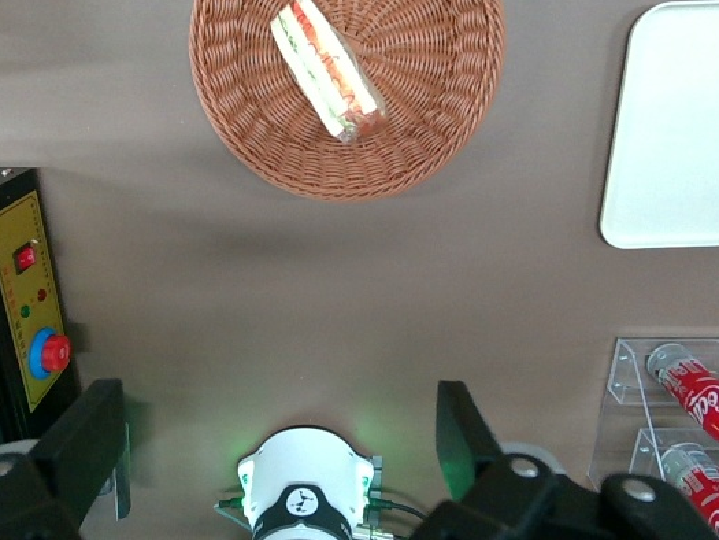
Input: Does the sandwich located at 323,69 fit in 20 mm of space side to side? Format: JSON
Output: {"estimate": false}
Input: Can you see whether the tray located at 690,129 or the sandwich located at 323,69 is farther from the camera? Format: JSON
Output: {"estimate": "tray"}
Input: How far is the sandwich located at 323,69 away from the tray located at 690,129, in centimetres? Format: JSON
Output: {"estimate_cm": 41.3}
